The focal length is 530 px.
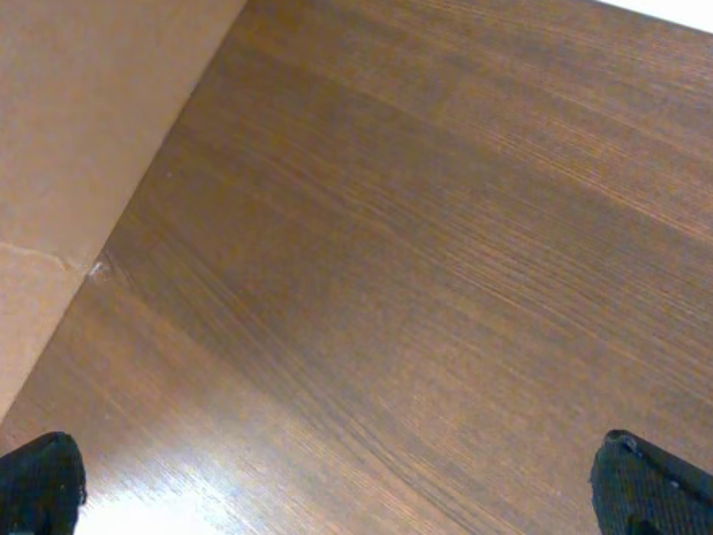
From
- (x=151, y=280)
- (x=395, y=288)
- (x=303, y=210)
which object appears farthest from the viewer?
(x=151, y=280)

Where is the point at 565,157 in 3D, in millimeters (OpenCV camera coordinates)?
(164, -87, 417)

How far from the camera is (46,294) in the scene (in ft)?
1.675

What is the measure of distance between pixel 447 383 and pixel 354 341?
0.082 meters

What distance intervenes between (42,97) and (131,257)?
16.6 cm

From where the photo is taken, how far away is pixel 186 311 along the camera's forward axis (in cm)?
49.1

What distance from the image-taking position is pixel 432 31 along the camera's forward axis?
0.473 metres

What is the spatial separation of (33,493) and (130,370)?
455 millimetres

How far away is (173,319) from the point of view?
494 millimetres

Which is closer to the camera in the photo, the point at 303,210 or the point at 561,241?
the point at 561,241

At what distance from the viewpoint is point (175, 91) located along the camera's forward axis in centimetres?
52.5

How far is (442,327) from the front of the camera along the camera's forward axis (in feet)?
1.375

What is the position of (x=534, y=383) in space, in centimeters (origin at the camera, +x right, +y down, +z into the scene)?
(13.2, 8.6, 39.1)

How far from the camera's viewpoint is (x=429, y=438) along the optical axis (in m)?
0.405

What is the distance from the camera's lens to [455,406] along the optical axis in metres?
0.404

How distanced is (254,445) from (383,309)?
0.161m

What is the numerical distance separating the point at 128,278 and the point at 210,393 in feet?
0.491

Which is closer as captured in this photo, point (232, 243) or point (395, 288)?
point (395, 288)

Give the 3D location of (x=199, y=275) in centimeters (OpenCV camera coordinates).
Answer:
(-14.9, 0.8, 49.4)

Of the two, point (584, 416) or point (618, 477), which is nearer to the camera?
point (618, 477)

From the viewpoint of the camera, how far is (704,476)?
75mm

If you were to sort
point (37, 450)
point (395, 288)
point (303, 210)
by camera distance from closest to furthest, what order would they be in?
point (37, 450) < point (395, 288) < point (303, 210)

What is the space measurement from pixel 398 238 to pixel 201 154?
0.223 metres
